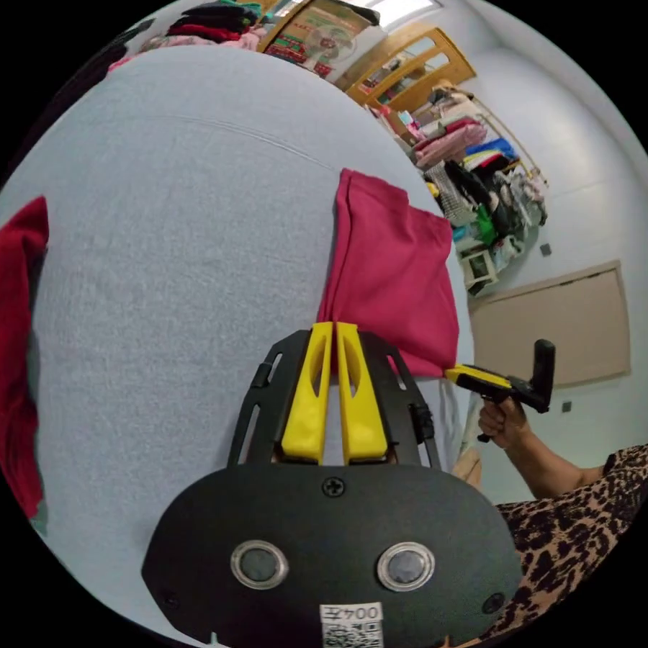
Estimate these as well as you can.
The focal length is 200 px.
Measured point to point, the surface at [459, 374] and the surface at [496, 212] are 63.1 in apart.
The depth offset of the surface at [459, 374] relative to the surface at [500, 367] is -45.4 in.
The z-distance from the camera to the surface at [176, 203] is 4.7 in.
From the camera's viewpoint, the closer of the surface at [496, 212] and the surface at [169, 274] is the surface at [169, 274].
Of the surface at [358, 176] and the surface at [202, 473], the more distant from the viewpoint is the surface at [358, 176].
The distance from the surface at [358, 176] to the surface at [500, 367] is 81.2 in.
